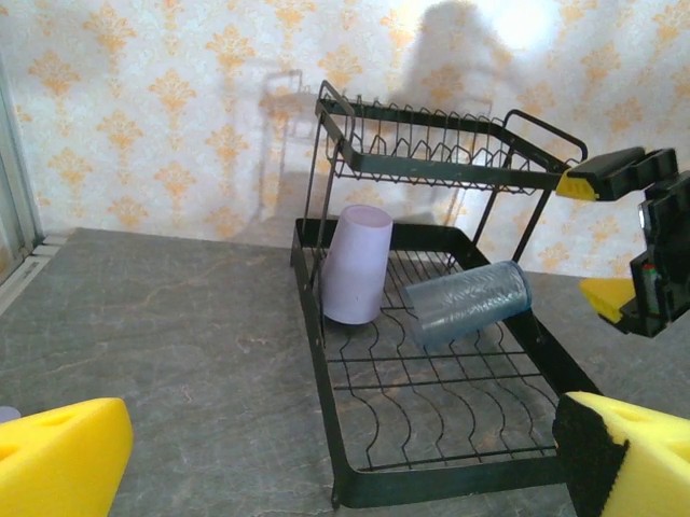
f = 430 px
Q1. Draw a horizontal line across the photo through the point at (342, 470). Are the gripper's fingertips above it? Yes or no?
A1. yes

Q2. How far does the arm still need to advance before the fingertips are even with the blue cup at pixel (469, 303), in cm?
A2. 35.9

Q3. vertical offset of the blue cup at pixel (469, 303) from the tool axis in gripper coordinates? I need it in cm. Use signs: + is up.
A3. -19.1

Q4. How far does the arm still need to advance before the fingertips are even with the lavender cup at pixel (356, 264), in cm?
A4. 36.1

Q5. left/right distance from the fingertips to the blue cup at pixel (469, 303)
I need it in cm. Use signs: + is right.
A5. 14.6

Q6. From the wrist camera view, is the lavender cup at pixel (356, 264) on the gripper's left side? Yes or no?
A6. no

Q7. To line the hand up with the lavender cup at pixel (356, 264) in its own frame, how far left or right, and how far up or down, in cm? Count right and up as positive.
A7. [1.2, -14.2]

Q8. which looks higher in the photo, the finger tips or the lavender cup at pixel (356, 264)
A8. the lavender cup at pixel (356, 264)

